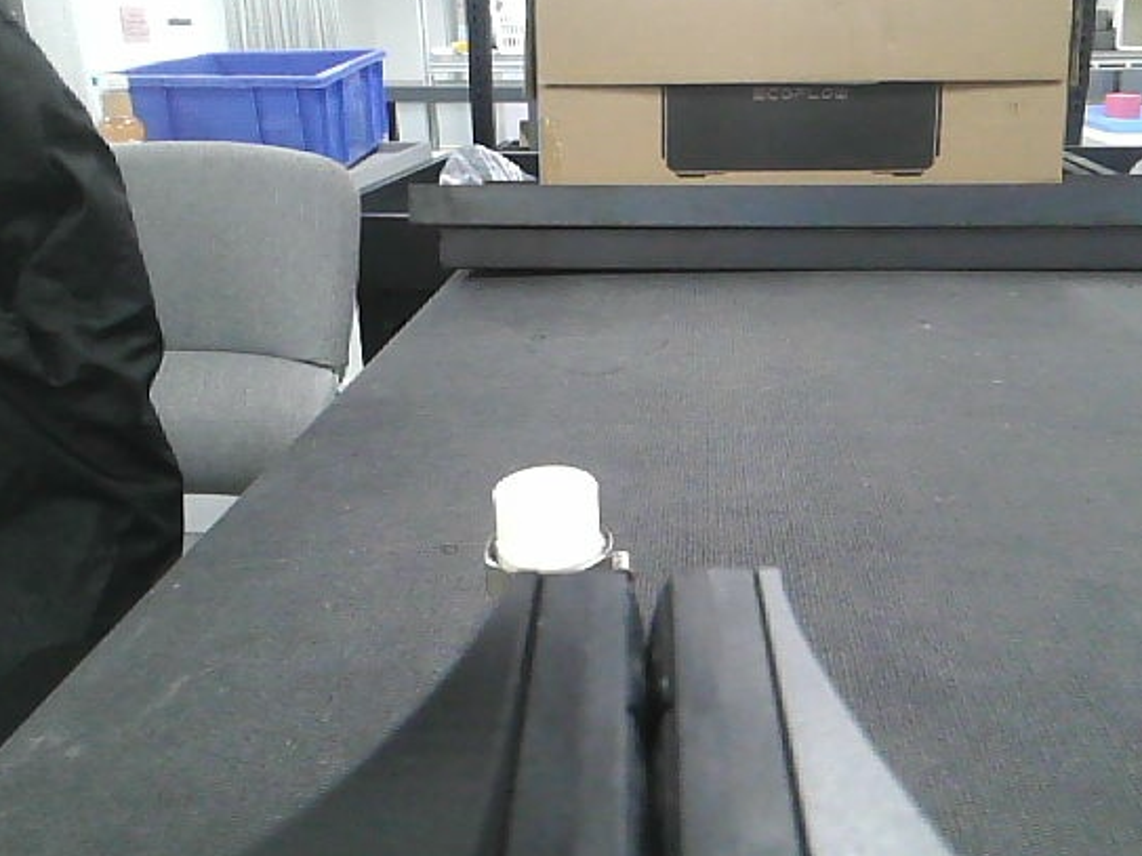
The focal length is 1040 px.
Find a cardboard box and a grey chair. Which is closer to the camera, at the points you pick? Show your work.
Cardboard box: at (804, 11), depth ~ 91.3 cm
Grey chair: at (242, 287), depth ~ 134.1 cm
Depths: 91.3 < 134.1
Answer: cardboard box
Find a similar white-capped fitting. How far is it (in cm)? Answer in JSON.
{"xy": [549, 522], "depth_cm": 35.5}
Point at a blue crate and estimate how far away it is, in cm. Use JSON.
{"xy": [263, 95], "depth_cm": 169.4}
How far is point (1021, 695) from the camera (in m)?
0.36
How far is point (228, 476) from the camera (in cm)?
127.9
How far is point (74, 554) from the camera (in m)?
0.66
